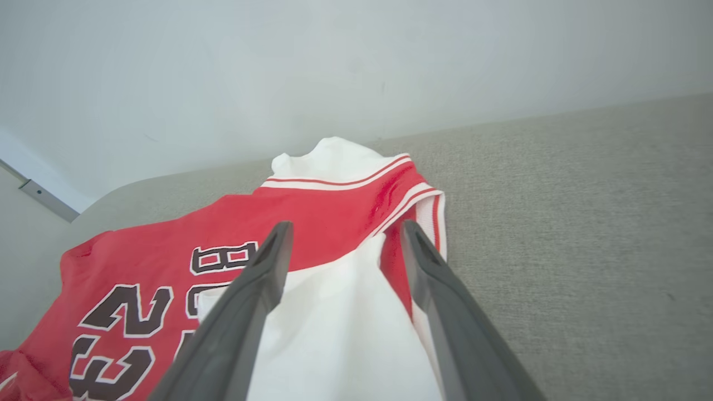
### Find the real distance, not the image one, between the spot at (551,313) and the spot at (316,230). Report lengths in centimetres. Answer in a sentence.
The distance separating the spot at (551,313) and the spot at (316,230) is roughly 14.0 cm.

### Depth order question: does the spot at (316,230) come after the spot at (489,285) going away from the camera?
Yes.

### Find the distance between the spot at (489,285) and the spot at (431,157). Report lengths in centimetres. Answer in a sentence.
A straight line from the spot at (489,285) to the spot at (431,157) would be 12.1 cm long.

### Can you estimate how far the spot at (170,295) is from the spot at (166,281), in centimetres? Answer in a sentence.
The spot at (166,281) and the spot at (170,295) sit about 1.6 cm from each other.

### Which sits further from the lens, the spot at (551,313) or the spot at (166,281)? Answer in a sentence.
Of the spot at (166,281) and the spot at (551,313), the more distant from the viewpoint is the spot at (166,281).

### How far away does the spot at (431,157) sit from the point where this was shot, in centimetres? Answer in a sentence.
From the lens, the spot at (431,157) is about 23.1 cm away.

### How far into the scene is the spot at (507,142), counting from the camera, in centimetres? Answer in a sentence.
The spot at (507,142) is at a depth of 21.7 cm.

